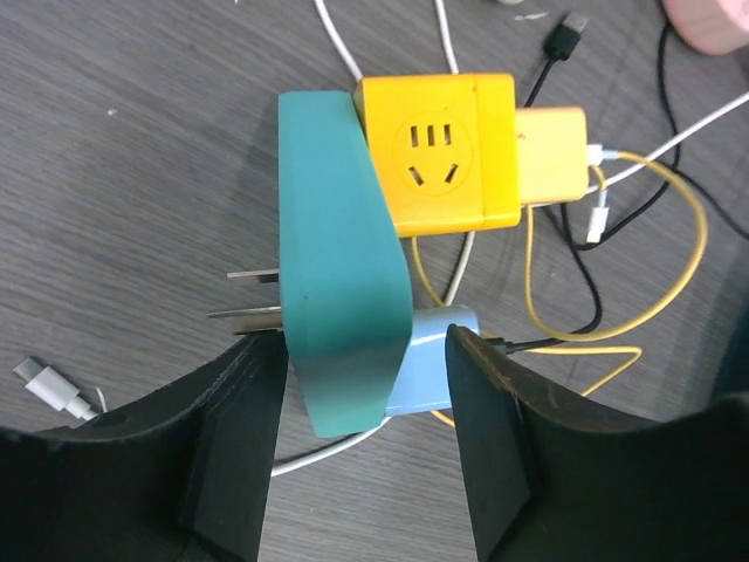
Input: Tell me the along-axis distance from the gripper's tips to the pink round socket. Report lengths in millimeters. Reply in plain English.
Output: The fingertips would draw level with the pink round socket after a forward move of 214 millimetres.
Input: Quick check: fingertips to the yellow cube adapter located at (440, 131), along the approach axis, how far (millimeters)? Reply in plain English.
Output: The yellow cube adapter located at (440, 131) lies ahead of the gripper tips, along the gripper axis, by 68 millimetres.
Input: Does reaching the pink round socket mean moving the hand left or right? Reply in plain English.
Output: Compared with the jaws, the pink round socket is off to the right.
Input: what sideways move puts the gripper in line with the teal socket block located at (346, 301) (millimeters)? Reply in plain English.
Output: Centering the tool tip on the teal socket block calls for a sideways translation of 4 millimetres to the left.
Input: To grab the yellow cube adapter located at (440, 131), do I steer left or right? Reply in plain English.
Output: The yellow cube adapter located at (440, 131) is positioned to the gripper's right.
